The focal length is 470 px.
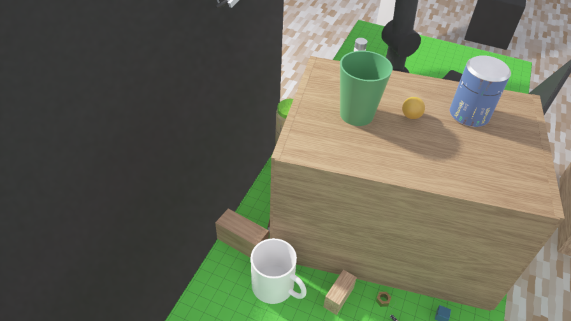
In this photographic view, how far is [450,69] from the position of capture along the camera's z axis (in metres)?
1.515

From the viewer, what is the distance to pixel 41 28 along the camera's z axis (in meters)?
0.790

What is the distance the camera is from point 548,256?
196.2cm

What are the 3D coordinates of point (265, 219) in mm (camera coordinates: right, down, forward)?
(-46, 135, 1076)

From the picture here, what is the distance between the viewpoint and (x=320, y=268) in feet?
3.232

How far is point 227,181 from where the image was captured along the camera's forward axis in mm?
1842

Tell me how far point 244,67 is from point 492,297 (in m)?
1.090

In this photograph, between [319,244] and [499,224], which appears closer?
[499,224]

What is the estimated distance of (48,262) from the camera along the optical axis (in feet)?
3.266

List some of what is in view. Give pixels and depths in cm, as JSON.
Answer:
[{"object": "cup", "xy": [361, 91], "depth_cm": 78.4}, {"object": "mug", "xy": [274, 264], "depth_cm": 98.5}, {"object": "block", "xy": [339, 292], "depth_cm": 90.9}, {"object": "ball", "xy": [413, 107], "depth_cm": 84.2}]

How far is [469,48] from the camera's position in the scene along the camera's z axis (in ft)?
5.276

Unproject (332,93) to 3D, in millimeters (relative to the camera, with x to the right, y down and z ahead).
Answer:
(91, -131, 916)

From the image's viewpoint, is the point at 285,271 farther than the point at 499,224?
Yes

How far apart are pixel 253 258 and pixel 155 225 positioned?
587 mm

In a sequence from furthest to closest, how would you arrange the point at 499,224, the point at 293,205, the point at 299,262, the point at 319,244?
the point at 299,262 > the point at 319,244 > the point at 293,205 > the point at 499,224

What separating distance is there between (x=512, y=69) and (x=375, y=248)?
974mm

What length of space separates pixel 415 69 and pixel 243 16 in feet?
1.896

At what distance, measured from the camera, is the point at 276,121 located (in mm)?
1140
